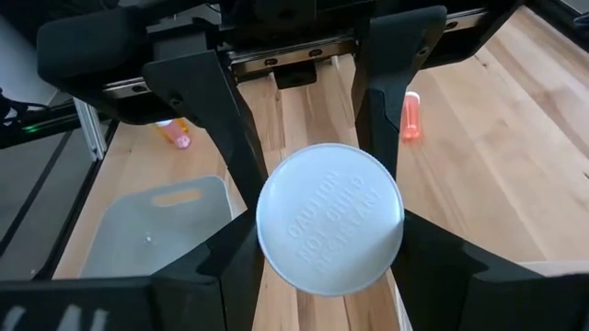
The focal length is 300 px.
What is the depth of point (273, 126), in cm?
44.1
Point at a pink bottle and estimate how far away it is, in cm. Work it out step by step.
Location: (411, 114)
Edge pixels: (410, 92), (410, 141)
Size in the image = 141 - 92 = 49 px
Actual size ~ 6.3 cm
Distance from the camera = focal length * actual size / size in the image = 300 * 6.3 / 49 = 38.6 cm
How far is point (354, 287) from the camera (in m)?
0.085
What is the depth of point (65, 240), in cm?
40.3
